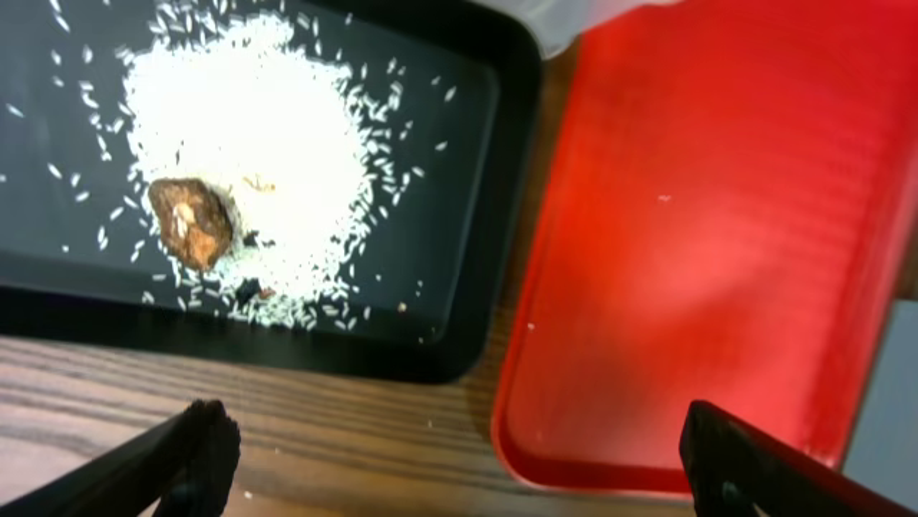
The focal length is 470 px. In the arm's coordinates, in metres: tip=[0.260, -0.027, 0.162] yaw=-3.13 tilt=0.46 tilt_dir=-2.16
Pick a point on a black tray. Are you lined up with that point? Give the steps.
Black tray: pixel (68, 293)
Spot straight below the gripper: (374, 296)
Error right in the picture ≈ -0.144 m
Error up in the picture ≈ 0.007 m
Picture right, in the arm's axes = (cos(yaw), sin(yaw)) = (cos(-3.13), sin(-3.13)) = (-1.000, -0.012)
Picture up, in the arm's axes = (-sin(yaw), cos(yaw)) = (0.012, -1.000)
Move = error right × picture right + error up × picture up = -0.144 × (-1.000, -0.012) + 0.007 × (0.012, -1.000) = (0.144, -0.005) m
Goal = tip + move = (0.260, -0.027) + (0.144, -0.005) = (0.404, -0.032) m
Length of the move = √(0.144² + (-0.005)²) = 0.144 m
Lined up (within 0.02 m)? 0.144 ≥ 0.02, so no
